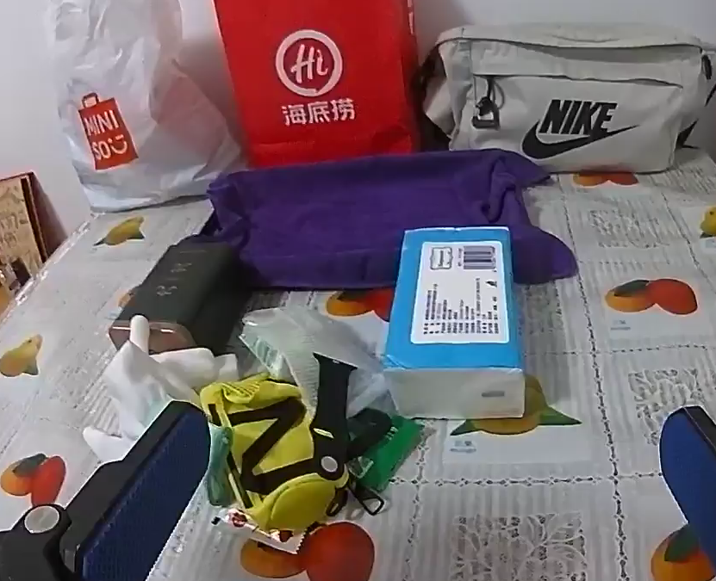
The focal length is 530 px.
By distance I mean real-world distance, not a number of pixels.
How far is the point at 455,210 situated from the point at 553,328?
0.679 ft

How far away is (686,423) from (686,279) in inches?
16.13

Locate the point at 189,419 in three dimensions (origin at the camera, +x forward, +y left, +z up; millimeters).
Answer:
(103, 35, -26)

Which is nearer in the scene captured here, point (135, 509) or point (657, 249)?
point (135, 509)

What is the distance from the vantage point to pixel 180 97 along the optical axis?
2.075 ft

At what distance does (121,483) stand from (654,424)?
34.4 centimetres

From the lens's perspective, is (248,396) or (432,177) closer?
(248,396)

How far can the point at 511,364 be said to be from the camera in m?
0.32

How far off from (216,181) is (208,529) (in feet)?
1.49

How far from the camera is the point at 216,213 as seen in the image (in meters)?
0.60

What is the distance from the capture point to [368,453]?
337 millimetres

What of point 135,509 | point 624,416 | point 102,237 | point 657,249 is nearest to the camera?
point 135,509

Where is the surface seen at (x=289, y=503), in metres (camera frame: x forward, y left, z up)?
(0.299, 0.043, -0.127)

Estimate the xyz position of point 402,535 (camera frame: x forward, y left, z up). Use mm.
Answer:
(300, -23, -150)

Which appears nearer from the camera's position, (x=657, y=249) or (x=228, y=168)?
(x=657, y=249)

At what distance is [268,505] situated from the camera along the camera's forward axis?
293mm

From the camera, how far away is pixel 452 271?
1.301 ft

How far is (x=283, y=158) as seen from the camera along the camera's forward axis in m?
0.70

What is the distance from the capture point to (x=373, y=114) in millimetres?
637

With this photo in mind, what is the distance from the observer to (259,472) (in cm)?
31.4

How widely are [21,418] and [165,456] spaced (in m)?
0.45

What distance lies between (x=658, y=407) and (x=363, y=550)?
0.740 feet

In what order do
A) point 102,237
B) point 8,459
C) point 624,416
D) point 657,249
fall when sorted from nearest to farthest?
point 624,416 → point 8,459 → point 657,249 → point 102,237
